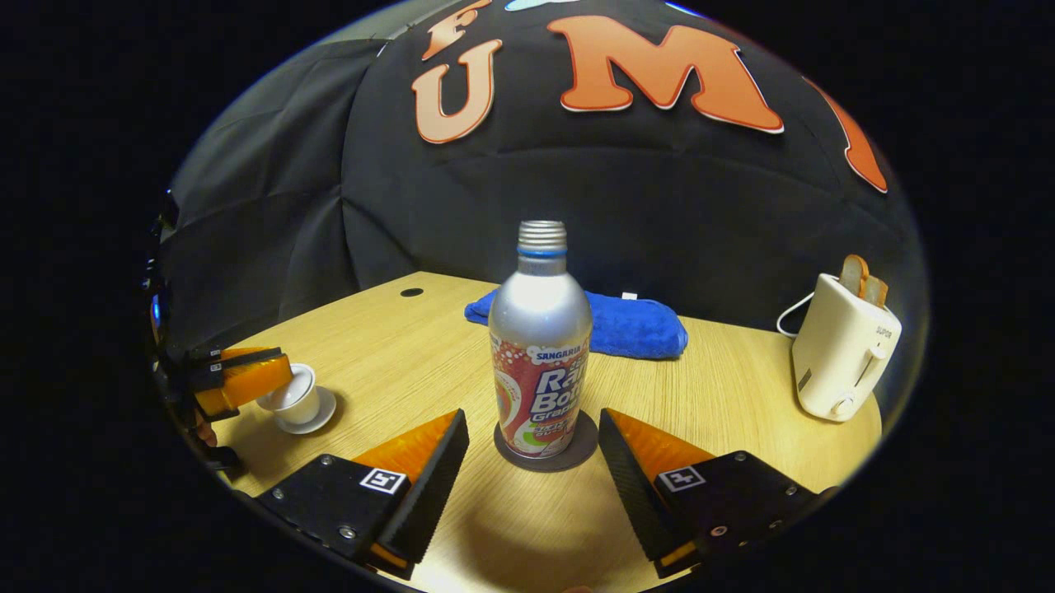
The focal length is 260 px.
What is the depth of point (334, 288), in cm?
60.2
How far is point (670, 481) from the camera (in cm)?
6.0
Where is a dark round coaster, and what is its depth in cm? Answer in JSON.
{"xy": [580, 450], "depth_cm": 17.9}
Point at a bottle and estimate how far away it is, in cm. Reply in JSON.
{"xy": [540, 319], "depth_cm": 11.9}
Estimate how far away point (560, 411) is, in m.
0.147
